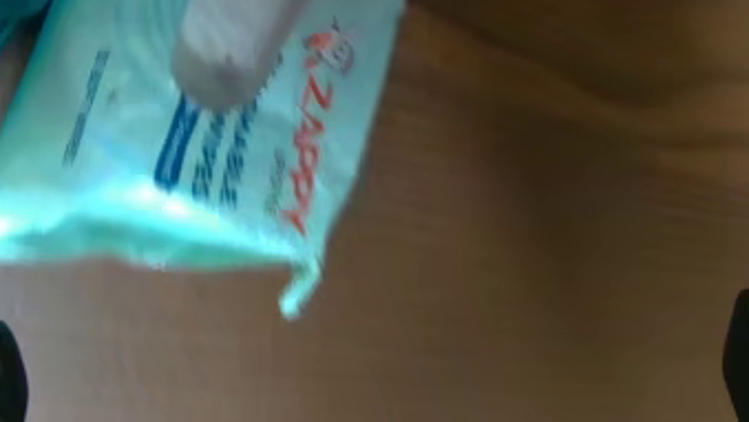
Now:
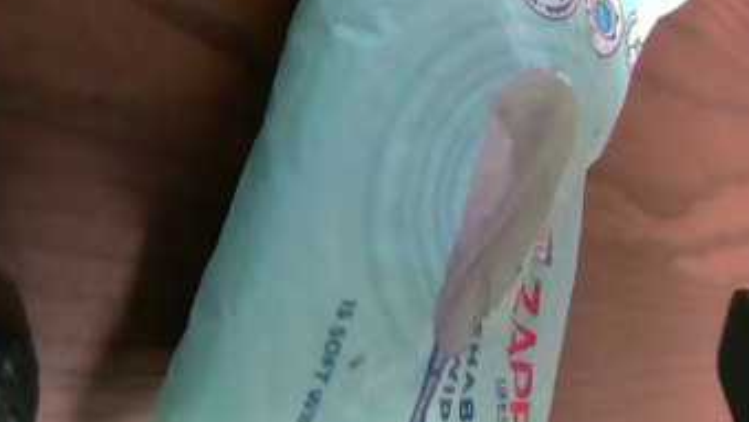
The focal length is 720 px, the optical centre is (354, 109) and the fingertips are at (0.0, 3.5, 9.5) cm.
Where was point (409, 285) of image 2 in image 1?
[151, 45]
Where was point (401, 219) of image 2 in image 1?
out of view
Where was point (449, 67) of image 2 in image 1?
out of view
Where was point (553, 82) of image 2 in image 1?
out of view
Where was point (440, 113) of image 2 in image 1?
out of view
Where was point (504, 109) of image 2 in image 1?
out of view
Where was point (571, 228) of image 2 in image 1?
[377, 48]
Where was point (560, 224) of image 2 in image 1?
[358, 40]
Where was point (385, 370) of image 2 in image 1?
[136, 105]
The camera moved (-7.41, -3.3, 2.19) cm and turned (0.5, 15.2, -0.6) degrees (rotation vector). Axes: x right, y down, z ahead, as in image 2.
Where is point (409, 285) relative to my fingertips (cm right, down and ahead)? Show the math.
Same point in image 1: (151, 45)
Lens distortion: small
Without the rotation = (151, 45) rotated by (-0.5, -15.2, 0.6) degrees = (-77, 40)
Disparity in x = -77 − 409 = -486 px
Pixels from centre = -77 − 354 = -431 px
Depth = (focal length × move right − pixels from centre × move ahead) ÷ disparity = (720 × (-7.41) − (-431) × 2.19) ÷ (-486) = (-5335.2 − (-943.89)) ÷ (-486) = -4391.31 ÷ (-486) = 9.0 cm
Right of the camera = (x − centre x) × depth ÷ focal length = (409 − 354) × 9.0 ÷ 720 = 0.7 cm
Down from the camera = (y − centre y) × depth ÷ focal length = (285 − 109) × 9.0 ÷ 720 = 2.2 cm
Offset = (right, down, depth) − fingertips = (0.7, 2.2, 9.0) − (0.0, 3.5, 9.5) = (0.7, -1.3, -0.5) cm
Between the fingers? maybe
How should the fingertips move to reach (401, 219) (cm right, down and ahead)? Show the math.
Same point in image 1: out of view, so can't triangulate
Depth ≈ 9.3 cm
Right of the camera = (x − centre x) × depth ÷ focal length = (401 − 354) × 9.3 ÷ 720 = 0.6 cm
Down from the camera = (y − centre y) × depth ÷ focal length = (219 − 109) × 9.3 ÷ 720 = 1.4 cm
Offset = (right, down, depth) − fingertips = (0.6, 1.4, 9.3) − (0.0, 3.5, 9.5) = (0.6, -2.1, -0.2) cm
Between the fingers? no
